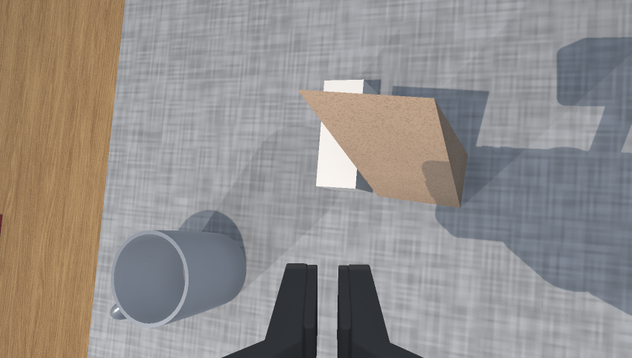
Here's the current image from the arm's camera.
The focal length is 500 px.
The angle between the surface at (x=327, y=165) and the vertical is 90 degrees.
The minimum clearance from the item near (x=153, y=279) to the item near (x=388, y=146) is 138 mm.
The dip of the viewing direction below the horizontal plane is 68 degrees.
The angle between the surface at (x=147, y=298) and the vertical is 1 degree.
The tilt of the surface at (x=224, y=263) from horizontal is 88 degrees.
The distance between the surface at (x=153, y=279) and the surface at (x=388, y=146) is 259 mm.
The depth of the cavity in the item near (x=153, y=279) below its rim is 87 mm.
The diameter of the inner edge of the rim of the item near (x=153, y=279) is 68 mm.
